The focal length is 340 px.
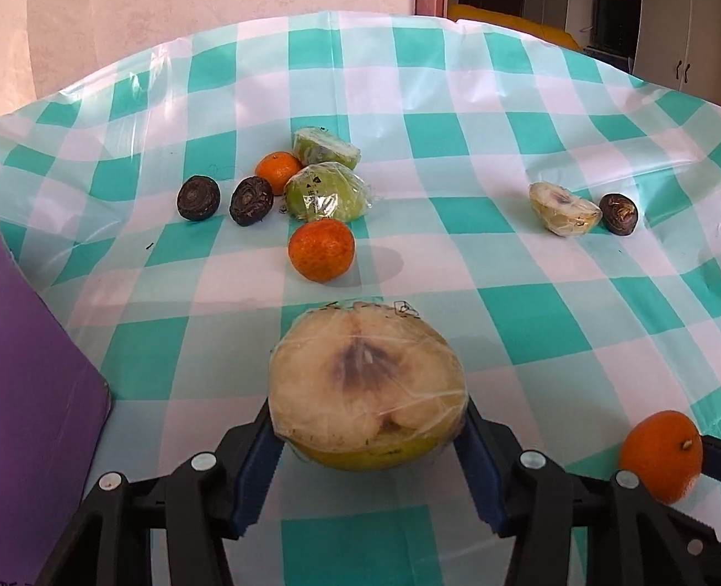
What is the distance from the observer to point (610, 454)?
0.114 meters

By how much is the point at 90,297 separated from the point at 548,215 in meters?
0.352

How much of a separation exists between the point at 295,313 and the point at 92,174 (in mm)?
308

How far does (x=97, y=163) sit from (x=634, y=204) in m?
0.555

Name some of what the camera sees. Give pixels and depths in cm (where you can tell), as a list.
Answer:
- mandarin [322, 250]: 17.8 cm
- dark fruit [618, 214]: 23.8 cm
- plastic-wrapped half fruit [366, 384]: 9.4 cm
- purple box [2, 390]

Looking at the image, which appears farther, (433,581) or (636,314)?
(636,314)

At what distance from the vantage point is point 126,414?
0.135 meters

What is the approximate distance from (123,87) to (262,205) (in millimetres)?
286

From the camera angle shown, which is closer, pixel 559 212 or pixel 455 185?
pixel 559 212

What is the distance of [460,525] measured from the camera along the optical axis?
0.103 m

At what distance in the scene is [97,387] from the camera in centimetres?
12.6

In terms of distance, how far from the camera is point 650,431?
93 mm

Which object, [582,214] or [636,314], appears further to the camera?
[582,214]

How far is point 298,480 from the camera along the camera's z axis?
0.388 feet

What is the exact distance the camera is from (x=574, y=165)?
0.908ft

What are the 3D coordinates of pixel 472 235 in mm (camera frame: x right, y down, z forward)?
(82, -43, 238)

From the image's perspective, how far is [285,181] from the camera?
0.870 ft

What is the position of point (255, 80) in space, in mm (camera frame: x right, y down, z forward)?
(-109, -220, 290)
